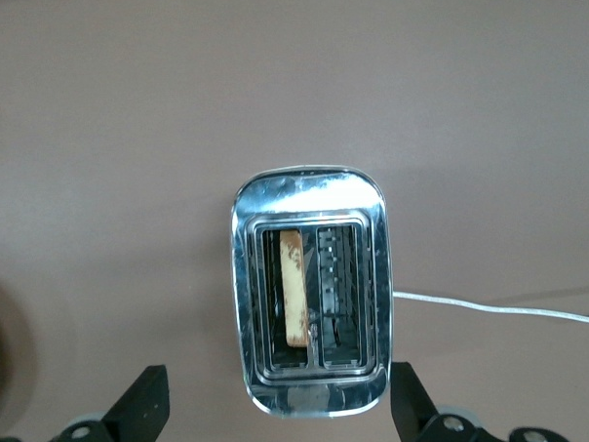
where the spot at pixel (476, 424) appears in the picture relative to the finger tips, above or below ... below
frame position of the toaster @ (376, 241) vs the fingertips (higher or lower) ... higher
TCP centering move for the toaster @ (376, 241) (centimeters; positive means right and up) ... [8.1, 2.9]
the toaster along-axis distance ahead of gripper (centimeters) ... 19.8
